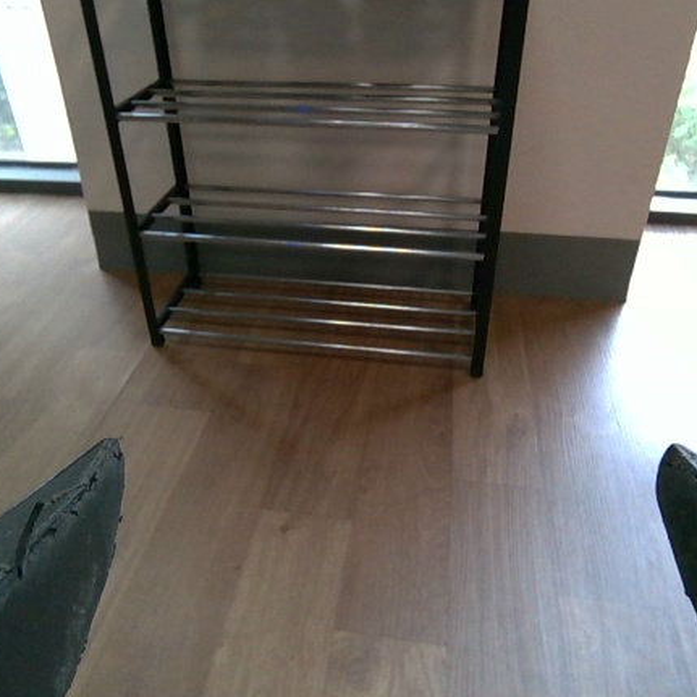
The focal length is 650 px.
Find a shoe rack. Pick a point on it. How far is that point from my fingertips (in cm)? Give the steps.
Where the fingertips would meet: at (388, 460), depth ≈ 10.0 cm
Shoe rack: at (390, 317), depth ≈ 108.7 cm
Forward = object depth - fingertip depth = 108.7 - 10.0 = 98.7 cm
Right of the fingertips ≈ 8.0 cm
Down from the fingertips ≈ -2.0 cm
Straight-line distance = sqrt(forward^2 + right^2 + down^2) = sqrt(98.7^2 + 8.0^2 + (-2.0)^2) = 99.0 cm
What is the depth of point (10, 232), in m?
1.35
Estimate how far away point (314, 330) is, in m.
1.05
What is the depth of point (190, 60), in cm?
104.7
